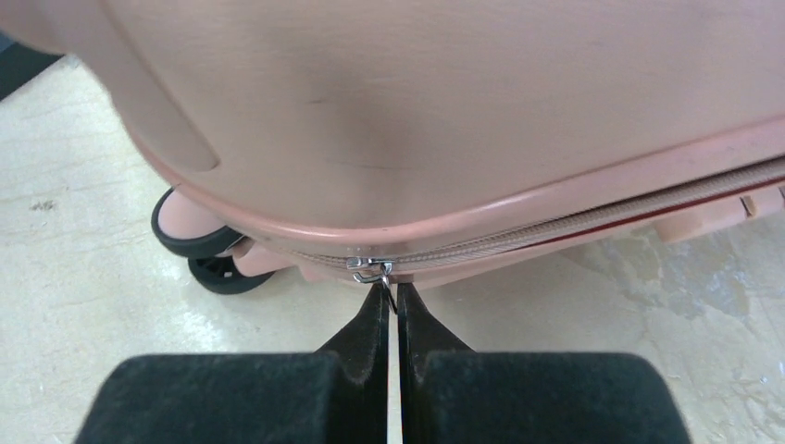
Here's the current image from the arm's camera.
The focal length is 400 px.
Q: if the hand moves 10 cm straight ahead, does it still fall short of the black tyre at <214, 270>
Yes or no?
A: No.
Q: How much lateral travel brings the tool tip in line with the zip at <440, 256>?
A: 1.4 cm right.
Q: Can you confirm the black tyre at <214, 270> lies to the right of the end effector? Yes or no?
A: No.
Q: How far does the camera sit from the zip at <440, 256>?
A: About 11.7 cm from the camera.
